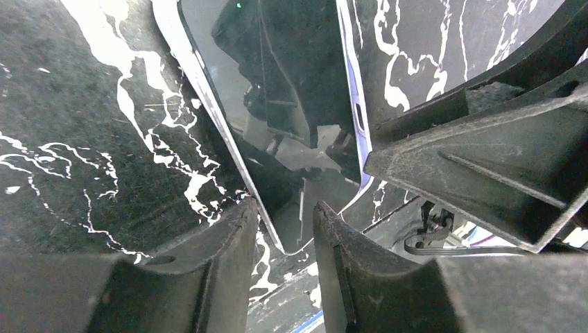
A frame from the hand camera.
Prompt: Camera distance of the spot at pixel (316, 113), in centimeters? No need to be exact.
Response: 16 centimeters.

Prompt: Camera distance of the spot at pixel (422, 189), in centimeters? No need to be exact.
Response: 15 centimeters.

Prompt: Camera distance of the spot at pixel (387, 37), in centimeters? No need to be exact.
Response: 17 centimeters.

Prompt: Camera distance of the spot at pixel (28, 27), in centimeters? No need to be exact.
Response: 9 centimeters.

Prompt: Camera distance of the spot at pixel (73, 125), in centimeters? No need to be exact.
Response: 11 centimeters.

Prompt: Camera distance of the spot at pixel (306, 34), in centimeters? No need to be exact.
Response: 14 centimeters.

